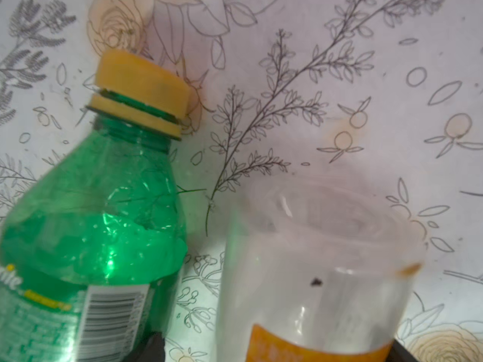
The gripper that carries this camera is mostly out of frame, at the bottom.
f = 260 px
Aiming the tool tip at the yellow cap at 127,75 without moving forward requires 5 cm to the left and 9 cm up.
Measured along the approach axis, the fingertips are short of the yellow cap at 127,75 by 3 cm.
